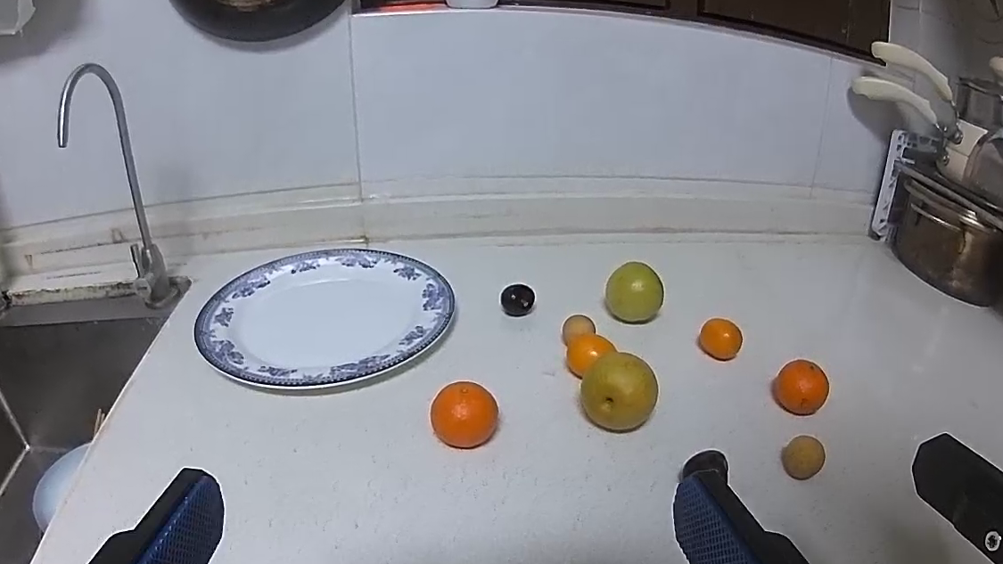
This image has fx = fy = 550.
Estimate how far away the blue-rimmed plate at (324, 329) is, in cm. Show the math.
Real size ≈ 21.9 cm
Edges: (195, 339), (454, 299)
Apparent size = √((454 − 195)² + (339 − 299)²) = 262 px
Depth = focal length × real size / apparent size = 550 × 21.9 / 262 = 46.0 cm
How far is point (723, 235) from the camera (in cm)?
61.7
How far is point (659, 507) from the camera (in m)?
0.282
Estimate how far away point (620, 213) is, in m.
0.606
